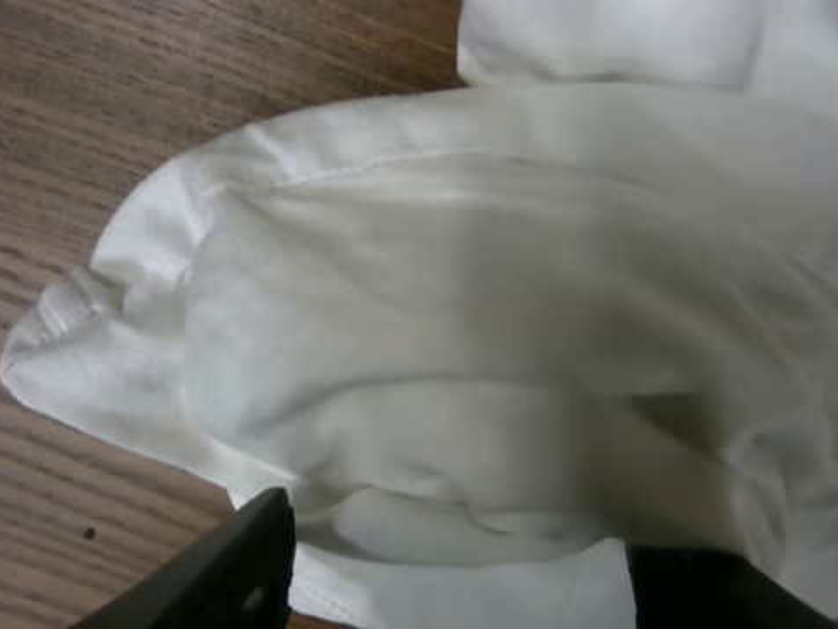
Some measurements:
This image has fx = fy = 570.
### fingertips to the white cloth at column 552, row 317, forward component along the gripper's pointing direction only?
1.4 cm

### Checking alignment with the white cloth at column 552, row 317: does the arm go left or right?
Right

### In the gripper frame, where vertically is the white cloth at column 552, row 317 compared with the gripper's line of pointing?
3.1 cm up

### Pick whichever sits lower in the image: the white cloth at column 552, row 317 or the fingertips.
The fingertips

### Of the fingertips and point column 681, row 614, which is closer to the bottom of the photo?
Point column 681, row 614

